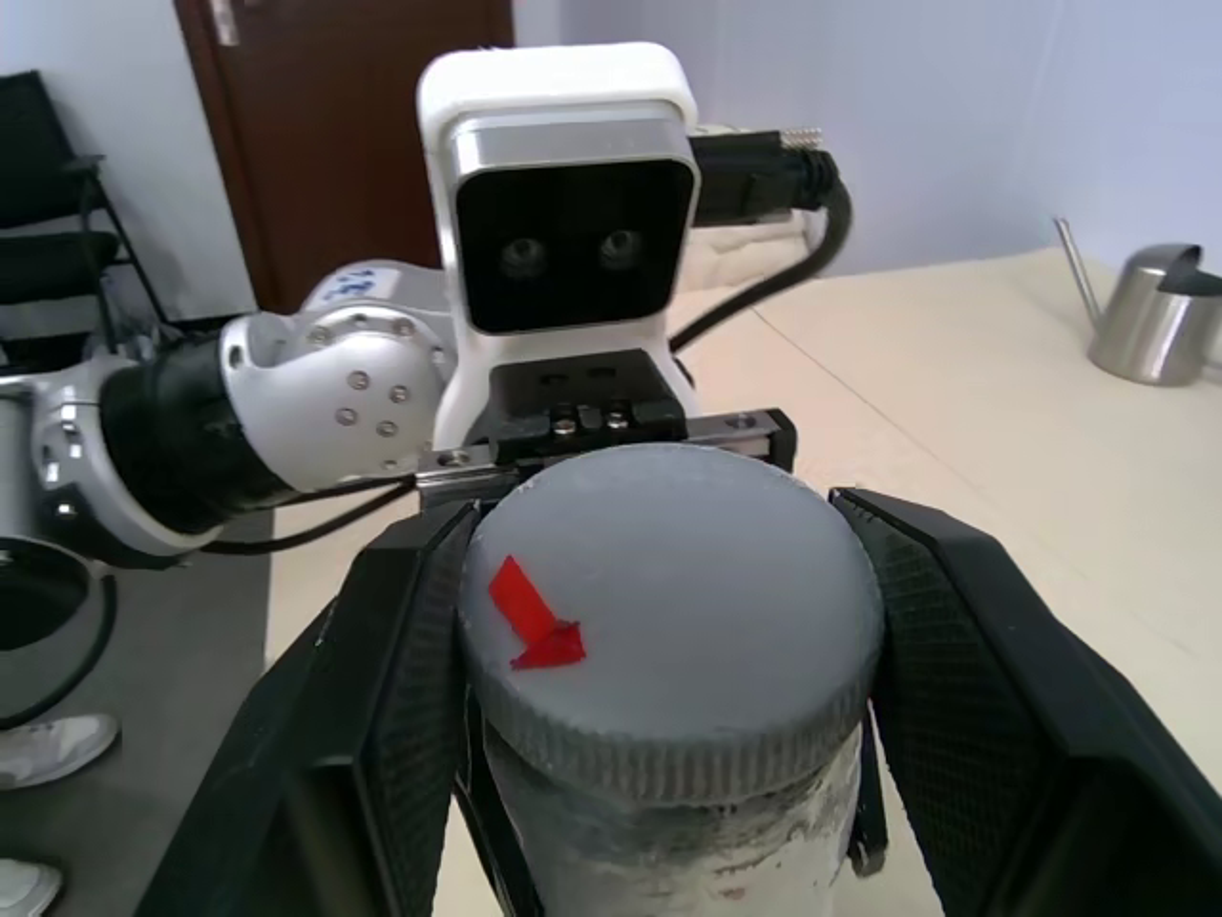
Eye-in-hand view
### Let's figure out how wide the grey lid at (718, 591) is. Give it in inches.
about 1.8 in

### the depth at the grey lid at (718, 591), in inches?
about 3.3 in

